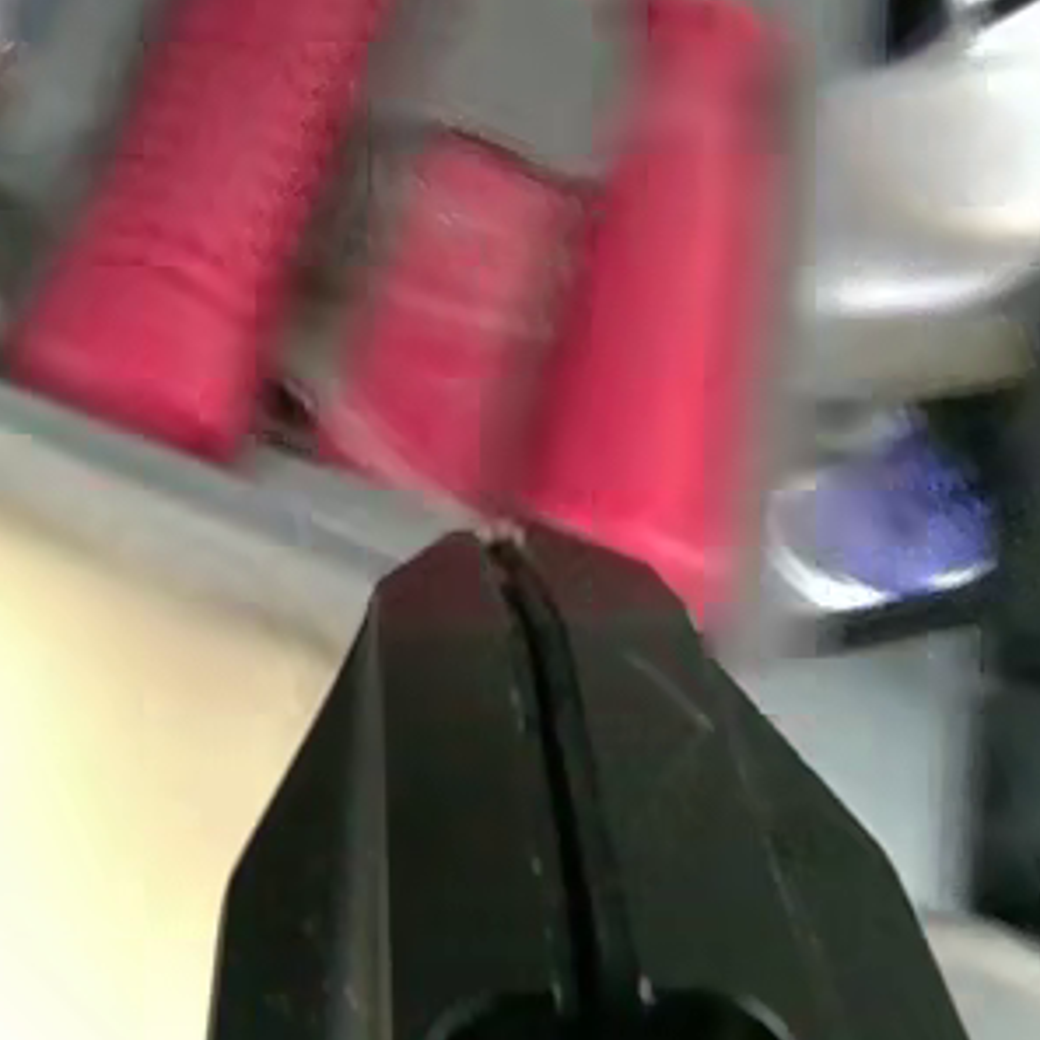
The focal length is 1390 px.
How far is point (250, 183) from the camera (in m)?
0.134
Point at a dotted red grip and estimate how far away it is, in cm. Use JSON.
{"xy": [152, 320], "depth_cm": 12.2}
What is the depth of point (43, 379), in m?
0.119
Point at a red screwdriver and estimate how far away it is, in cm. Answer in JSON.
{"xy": [642, 460], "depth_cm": 14.0}
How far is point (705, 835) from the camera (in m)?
0.062
